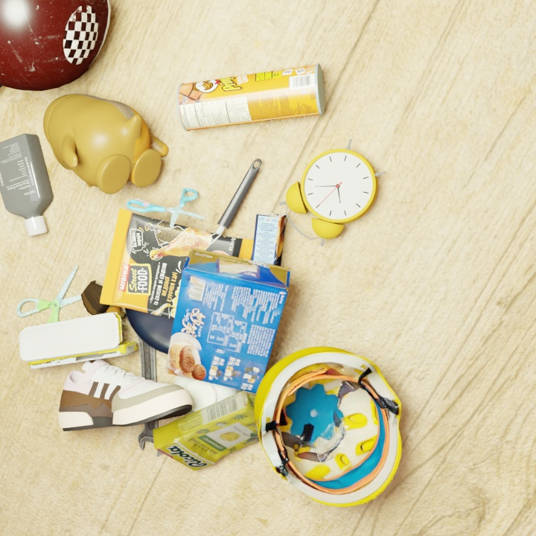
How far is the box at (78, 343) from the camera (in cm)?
120.4
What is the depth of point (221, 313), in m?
1.01
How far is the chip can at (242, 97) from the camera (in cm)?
104.6
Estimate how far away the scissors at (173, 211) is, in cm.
109.0
